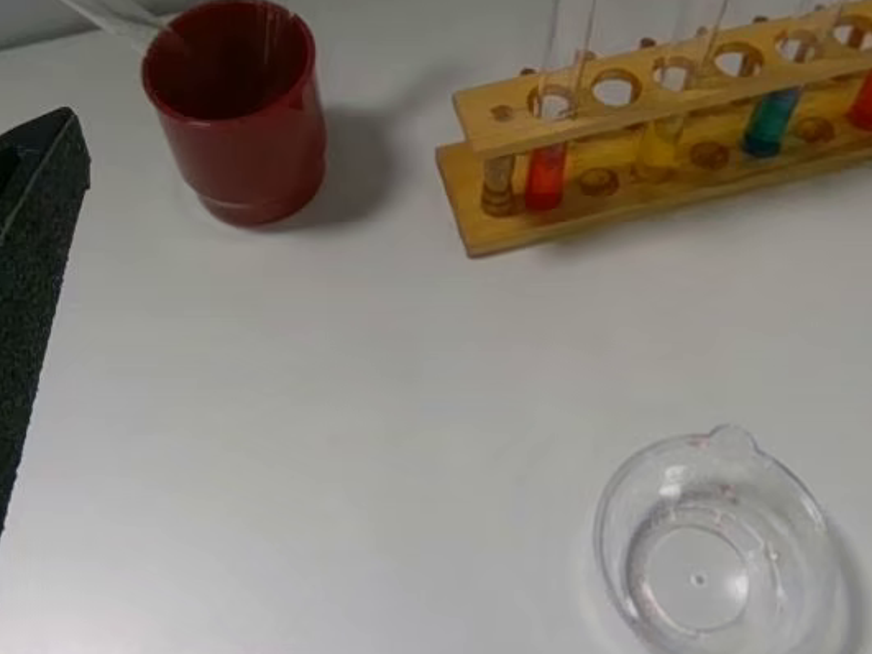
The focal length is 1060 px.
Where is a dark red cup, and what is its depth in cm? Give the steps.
Position in the image: (234, 61)
Opposite edges: (221, 0), (248, 224)
Size in pixels = sqrt((248 - 221)**2 + (224 - 0)**2) = 226 px
Physical size ~ 11.0 cm
Depth = focal length * physical size / size in pixels = 1060 * 11.0 / 226 = 51.6 cm
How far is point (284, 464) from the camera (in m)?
0.464
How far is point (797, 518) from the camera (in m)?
0.434
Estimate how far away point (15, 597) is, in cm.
43.7
